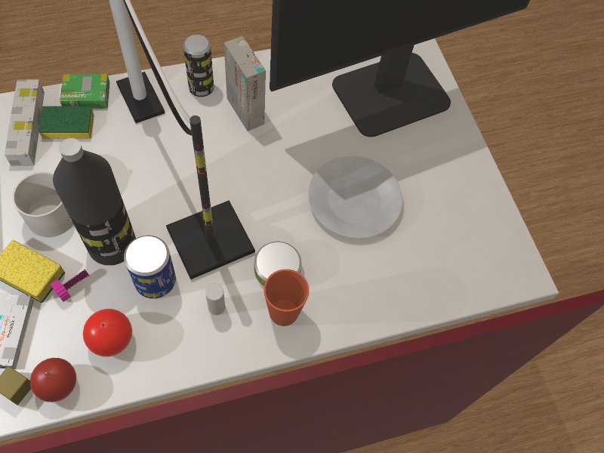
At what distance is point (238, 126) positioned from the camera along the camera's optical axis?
4.382ft

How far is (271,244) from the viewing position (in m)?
1.177

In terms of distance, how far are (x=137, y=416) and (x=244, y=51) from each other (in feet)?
2.206

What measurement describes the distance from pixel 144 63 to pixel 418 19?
161.5cm

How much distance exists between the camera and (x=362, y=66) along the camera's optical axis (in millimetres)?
1434

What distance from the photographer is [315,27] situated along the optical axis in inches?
43.29

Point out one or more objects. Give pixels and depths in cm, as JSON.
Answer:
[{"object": "box", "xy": [85, 90], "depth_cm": 131.8}, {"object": "bolt", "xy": [64, 288], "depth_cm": 111.0}, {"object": "cylinder", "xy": [215, 299], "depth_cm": 108.1}]

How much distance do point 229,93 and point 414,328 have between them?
1.972 ft

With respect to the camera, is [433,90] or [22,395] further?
[433,90]

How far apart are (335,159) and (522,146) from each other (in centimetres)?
144.7

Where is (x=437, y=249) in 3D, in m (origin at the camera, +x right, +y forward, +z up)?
(0.258, 1.234, -0.044)

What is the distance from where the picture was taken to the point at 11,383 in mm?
1027

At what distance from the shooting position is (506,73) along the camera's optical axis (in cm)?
266.5

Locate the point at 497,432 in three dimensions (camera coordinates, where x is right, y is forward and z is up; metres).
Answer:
(0.597, 1.986, -0.629)

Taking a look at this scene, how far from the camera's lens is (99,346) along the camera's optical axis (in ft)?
3.424

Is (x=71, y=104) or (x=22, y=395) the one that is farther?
(x=71, y=104)

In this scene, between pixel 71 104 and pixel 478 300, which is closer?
pixel 478 300

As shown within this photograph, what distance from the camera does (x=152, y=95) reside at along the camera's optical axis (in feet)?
4.394
